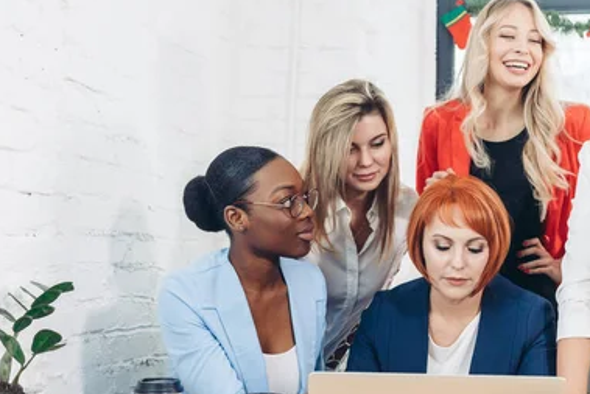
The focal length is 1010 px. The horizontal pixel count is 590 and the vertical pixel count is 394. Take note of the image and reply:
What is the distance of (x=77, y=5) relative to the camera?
2.16m

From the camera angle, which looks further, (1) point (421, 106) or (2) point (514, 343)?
(1) point (421, 106)

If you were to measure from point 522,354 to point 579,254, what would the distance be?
23 centimetres

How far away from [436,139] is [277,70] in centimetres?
63

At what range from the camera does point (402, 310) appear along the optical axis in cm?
197

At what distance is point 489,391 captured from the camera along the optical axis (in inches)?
55.7

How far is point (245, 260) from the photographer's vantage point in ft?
6.88

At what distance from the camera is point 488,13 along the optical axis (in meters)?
2.50

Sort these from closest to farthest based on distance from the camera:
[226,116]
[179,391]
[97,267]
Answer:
[179,391] → [97,267] → [226,116]

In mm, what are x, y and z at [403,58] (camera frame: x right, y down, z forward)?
(343, -437, 3162)

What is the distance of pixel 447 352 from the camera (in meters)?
1.94

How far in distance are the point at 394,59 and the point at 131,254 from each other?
3.68ft

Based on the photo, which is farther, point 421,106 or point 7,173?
point 421,106

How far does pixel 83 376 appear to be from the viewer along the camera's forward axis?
2246mm

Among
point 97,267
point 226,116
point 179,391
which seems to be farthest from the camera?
point 226,116

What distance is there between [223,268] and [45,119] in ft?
1.52

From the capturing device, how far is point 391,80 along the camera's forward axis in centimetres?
310

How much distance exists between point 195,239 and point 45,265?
2.51ft

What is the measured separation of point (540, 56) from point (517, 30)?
0.30ft

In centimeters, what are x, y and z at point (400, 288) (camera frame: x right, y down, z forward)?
(21, 18, 202)

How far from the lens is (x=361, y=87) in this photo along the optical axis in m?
2.35

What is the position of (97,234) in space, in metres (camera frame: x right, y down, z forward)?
(-0.44, 0.08, 2.27)
